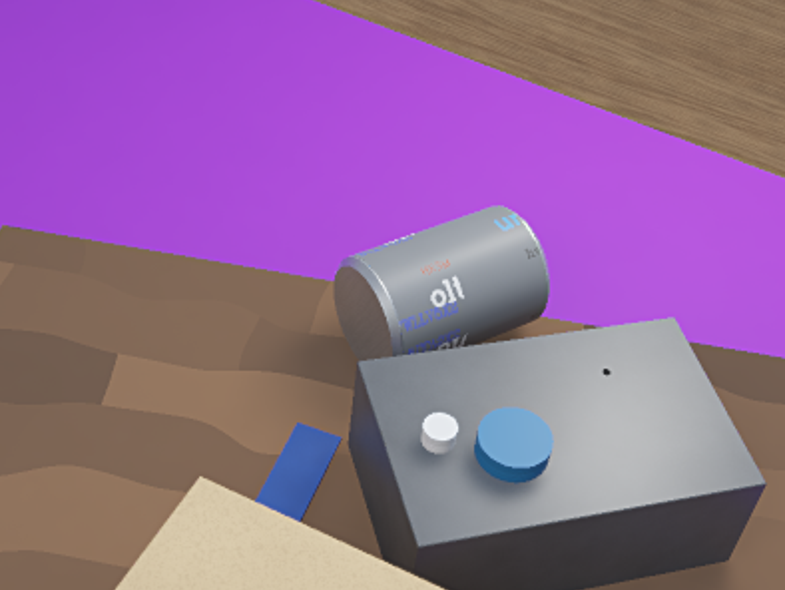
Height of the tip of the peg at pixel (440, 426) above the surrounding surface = 1.1 centimeters
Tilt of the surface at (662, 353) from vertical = 90 deg
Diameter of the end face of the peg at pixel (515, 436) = 3.8 centimeters
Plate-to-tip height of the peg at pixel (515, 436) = 1.2 centimeters
